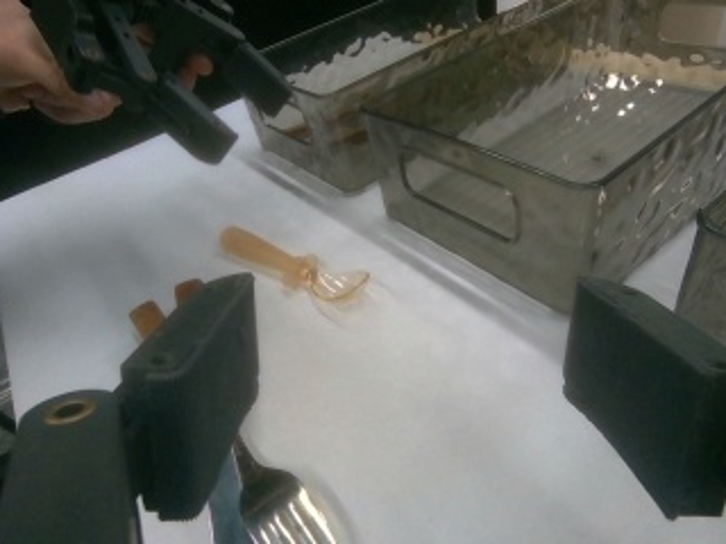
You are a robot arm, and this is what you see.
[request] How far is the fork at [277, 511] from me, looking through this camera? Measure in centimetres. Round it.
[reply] 18 cm from the camera.
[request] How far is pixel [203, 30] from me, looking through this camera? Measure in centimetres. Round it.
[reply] 28 cm from the camera.
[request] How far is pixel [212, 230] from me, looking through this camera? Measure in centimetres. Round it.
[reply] 37 cm from the camera.
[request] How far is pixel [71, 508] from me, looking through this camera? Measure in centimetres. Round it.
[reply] 5 cm from the camera.
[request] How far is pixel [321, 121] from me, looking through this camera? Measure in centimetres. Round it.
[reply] 33 cm from the camera.
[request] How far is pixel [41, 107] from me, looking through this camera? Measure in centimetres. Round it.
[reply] 28 cm from the camera.
